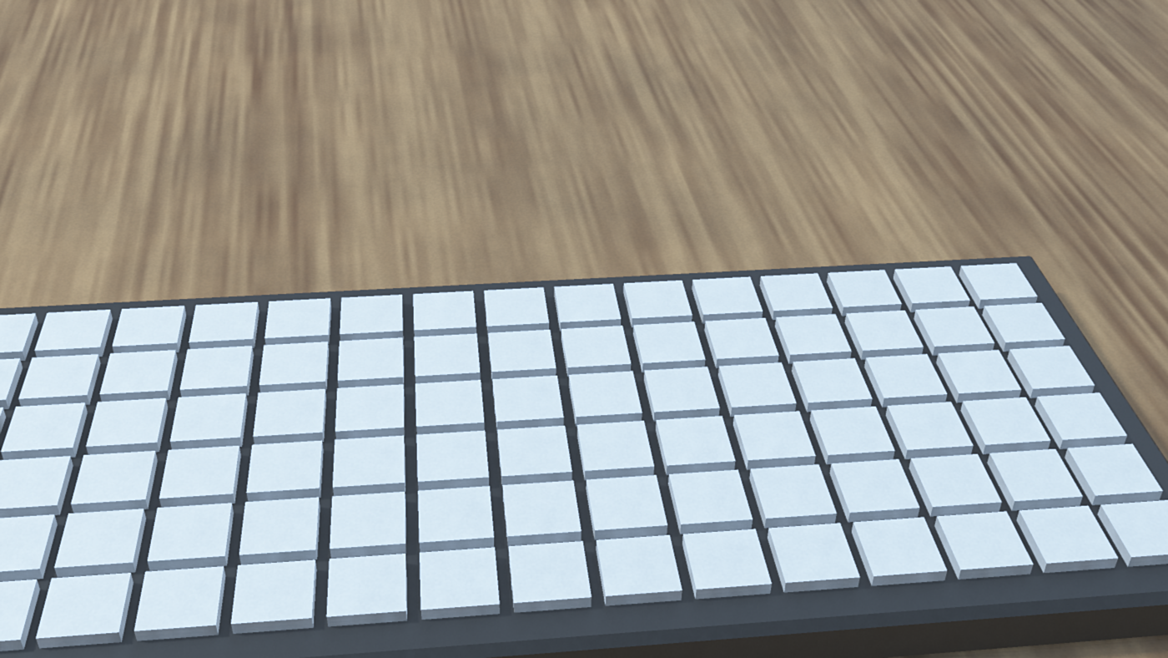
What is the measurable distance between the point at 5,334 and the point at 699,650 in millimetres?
196

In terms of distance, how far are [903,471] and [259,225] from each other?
21.5 cm

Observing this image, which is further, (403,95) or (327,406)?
(403,95)

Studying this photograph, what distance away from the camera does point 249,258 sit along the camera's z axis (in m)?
0.410

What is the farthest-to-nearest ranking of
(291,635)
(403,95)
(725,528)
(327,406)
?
(403,95) > (327,406) > (725,528) > (291,635)

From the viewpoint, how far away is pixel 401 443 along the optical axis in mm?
320

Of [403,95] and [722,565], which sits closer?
[722,565]

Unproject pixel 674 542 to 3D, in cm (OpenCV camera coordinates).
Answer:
(2.0, 4.7, 30.1)

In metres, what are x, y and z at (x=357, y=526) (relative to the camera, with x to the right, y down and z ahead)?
(-0.049, 0.043, 0.299)

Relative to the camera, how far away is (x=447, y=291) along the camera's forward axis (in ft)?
1.228

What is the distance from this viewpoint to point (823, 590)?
0.952 feet

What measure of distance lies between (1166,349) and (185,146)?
0.315m

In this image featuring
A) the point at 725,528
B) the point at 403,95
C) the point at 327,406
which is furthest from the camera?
the point at 403,95

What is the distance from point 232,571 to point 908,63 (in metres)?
0.341

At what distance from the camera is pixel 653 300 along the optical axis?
0.368 meters

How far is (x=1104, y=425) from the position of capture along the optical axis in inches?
12.99

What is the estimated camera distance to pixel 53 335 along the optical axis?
1.152ft

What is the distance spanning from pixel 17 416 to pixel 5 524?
0.037m

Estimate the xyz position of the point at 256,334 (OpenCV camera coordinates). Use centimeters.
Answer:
(-8.5, 0.1, 35.8)

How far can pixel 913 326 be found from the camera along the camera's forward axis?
0.366 meters

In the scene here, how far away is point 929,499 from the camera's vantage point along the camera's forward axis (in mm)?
308

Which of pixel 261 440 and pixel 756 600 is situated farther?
pixel 261 440

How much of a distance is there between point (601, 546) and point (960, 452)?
92mm
